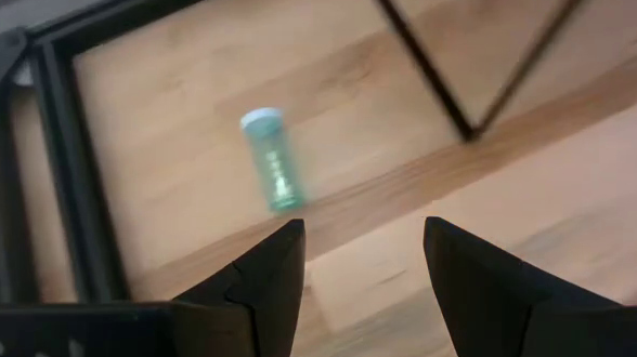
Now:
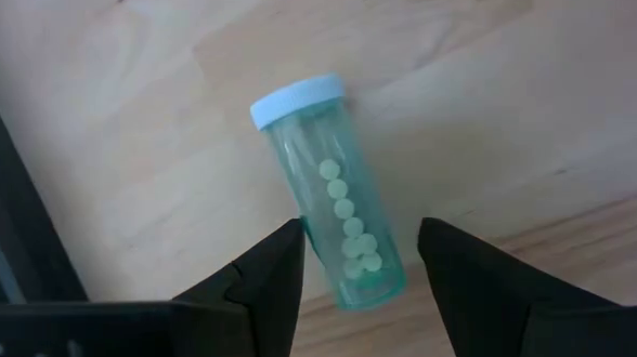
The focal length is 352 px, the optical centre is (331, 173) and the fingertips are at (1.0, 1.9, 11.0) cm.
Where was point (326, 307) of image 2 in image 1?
[258, 231]
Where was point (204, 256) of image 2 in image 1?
[199, 206]
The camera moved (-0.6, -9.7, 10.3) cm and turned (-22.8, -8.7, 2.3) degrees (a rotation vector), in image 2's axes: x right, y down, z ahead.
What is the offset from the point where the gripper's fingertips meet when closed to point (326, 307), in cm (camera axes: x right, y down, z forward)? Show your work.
Match in image 1: (258, 231)
Lens distortion: small
Without the rotation = (258, 231) rotated by (22.8, 8.7, -2.3) degrees = (312, 91)
Disparity in y = 91 - 307 = -216 px
Pixels from centre = 91 - 173 = -82 px
Depth = (focal length * move down - pixels from centre * move ahead) / disparity = (352 * (-9.7) - (-82) * 10.3) / (-216) = (-3414.4 - (-844.6)) / (-216) = -2569.8 / (-216) = 11.9 cm
Right of the camera = (x - centre x) * depth / focal length = (326 - 331) * 11.9 / 352 = -0.2 cm
Down from the camera = (y - centre y) * depth / focal length = (307 - 173) * 11.9 / 352 = 4.5 cm
From the fingertips = (right, down, depth) - fingertips = (-0.2, 4.5, 11.9) - (1.0, 1.9, 11.0) = (-1.2, 2.6, 0.9) cm
Between the fingers? no
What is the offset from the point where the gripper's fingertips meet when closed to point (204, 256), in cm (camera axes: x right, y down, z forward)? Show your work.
Match in image 1: (199, 206)
Lens distortion: small
Without the rotation = (199, 206) rotated by (22.8, 8.7, -2.3) degrees = (252, 68)
Disparity in y = 68 - 256 = -188 px
Pixels from centre = 68 - 173 = -105 px
Depth = (focal length * move down - pixels from centre * move ahead) / disparity = (352 * (-9.7) - (-105) * 10.3) / (-188) = (-3414.4 - (-1081.5)) / (-188) = -2332.9 / (-188) = 12.4 cm
Right of the camera = (x - centre x) * depth / focal length = (204 - 331) * 12.4 / 352 = -4.5 cm
Down from the camera = (y - centre y) * depth / focal length = (256 - 173) * 12.4 / 352 = 2.9 cm
From the fingertips = (right, down, depth) - fingertips = (-4.5, 2.9, 12.4) - (1.0, 1.9, 11.0) = (-5.5, 1.0, 1.4) cm
Between the fingers? no
